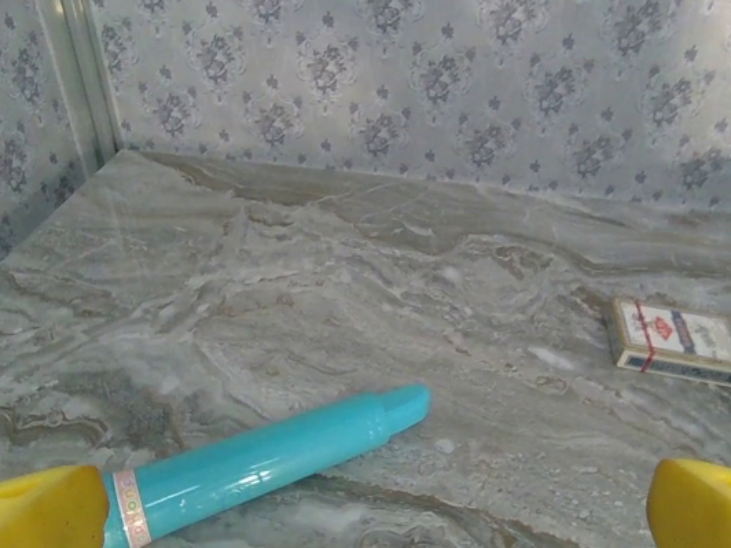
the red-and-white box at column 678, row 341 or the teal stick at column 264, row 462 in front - the teal stick
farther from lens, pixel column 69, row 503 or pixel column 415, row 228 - pixel column 415, row 228
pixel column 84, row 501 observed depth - 0.087m
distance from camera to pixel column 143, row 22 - 0.551m
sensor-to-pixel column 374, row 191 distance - 0.560m
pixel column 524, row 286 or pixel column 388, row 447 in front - pixel column 388, row 447
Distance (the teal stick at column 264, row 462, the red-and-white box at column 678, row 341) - 0.297m
